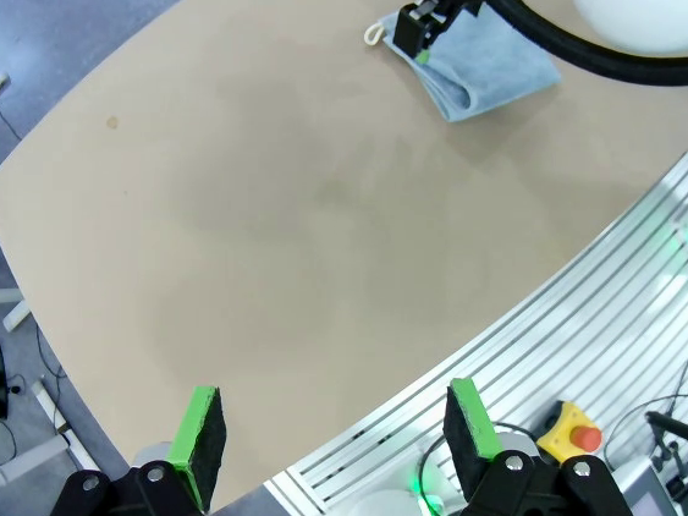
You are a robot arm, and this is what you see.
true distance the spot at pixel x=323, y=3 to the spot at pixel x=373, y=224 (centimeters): 30.4
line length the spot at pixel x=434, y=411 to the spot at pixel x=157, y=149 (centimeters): 53.5
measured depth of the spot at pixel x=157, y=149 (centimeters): 51.9
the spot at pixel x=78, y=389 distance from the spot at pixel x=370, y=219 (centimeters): 44.5
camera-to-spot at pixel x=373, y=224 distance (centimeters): 50.8
